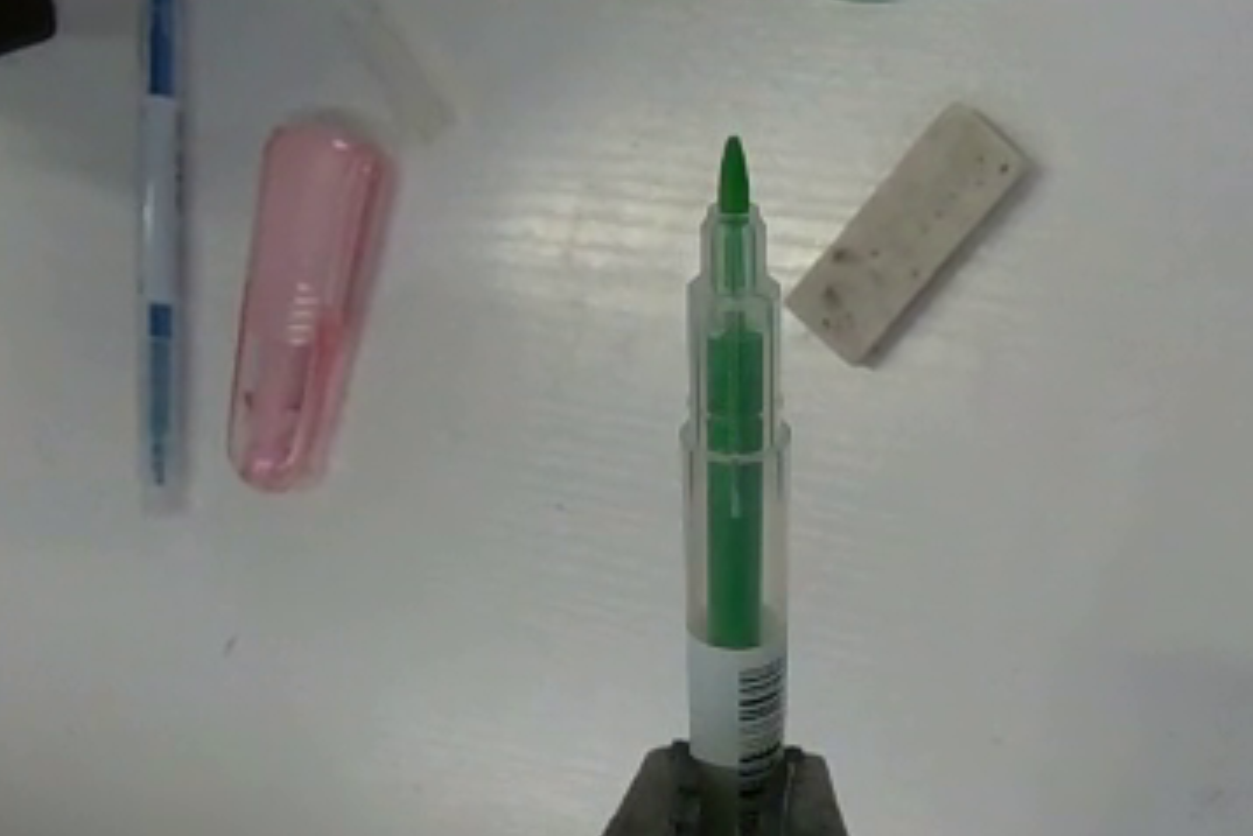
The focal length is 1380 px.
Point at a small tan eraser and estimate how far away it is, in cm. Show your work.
Position in the image: (960, 173)
Endpoints: (819, 338), (996, 130)
Size in the image = sqrt((996 - 819)^2 + (338 - 130)^2) = 273 px
Real size: about 5.4 cm
Depth = focal length * real size / size in the image = 1380 * 5.4 / 273 = 27.3 cm
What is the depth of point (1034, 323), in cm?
28.6
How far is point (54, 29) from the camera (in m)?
0.332
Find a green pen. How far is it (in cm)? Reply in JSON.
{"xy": [736, 435], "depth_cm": 12.2}
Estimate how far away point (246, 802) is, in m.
0.357
